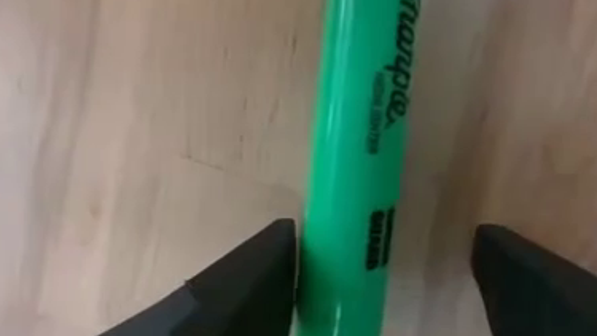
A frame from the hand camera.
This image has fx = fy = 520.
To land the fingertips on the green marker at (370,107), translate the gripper 0.007 meters left, 0.034 meters up and 0.014 meters back.
